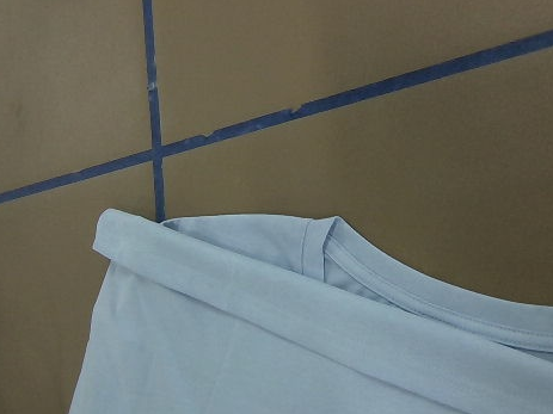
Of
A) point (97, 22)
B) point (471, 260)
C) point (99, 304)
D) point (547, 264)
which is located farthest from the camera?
point (97, 22)

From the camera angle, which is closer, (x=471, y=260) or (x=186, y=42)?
(x=471, y=260)

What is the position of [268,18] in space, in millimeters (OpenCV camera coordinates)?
(-6, -146, 429)

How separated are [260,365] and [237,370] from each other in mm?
20

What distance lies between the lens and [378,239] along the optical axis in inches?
14.26

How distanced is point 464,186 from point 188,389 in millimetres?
240

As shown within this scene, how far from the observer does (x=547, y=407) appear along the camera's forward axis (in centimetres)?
27.5

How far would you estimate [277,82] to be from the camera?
41.6 cm

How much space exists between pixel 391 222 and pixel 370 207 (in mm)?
18

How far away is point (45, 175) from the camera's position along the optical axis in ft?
1.746

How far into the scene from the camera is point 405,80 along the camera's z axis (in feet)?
1.205

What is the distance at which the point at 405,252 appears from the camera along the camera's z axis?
0.352 metres

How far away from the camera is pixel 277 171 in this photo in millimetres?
405

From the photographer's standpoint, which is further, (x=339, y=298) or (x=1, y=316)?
(x=1, y=316)

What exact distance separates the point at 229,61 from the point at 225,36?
0.91 inches

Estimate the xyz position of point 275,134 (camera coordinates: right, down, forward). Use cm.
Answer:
(-0.1, -5.4, 41.0)

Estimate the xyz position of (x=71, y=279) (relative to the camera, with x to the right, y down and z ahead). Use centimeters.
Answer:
(-18.3, 6.5, 49.6)

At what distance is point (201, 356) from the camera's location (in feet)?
1.314

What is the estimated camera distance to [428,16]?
1.199 feet

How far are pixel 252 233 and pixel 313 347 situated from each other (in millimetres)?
98

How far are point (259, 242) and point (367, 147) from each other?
10.3 centimetres

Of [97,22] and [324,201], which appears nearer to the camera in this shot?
[324,201]

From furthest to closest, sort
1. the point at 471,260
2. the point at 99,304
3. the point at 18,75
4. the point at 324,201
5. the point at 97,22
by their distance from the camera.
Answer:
the point at 18,75
the point at 97,22
the point at 99,304
the point at 324,201
the point at 471,260
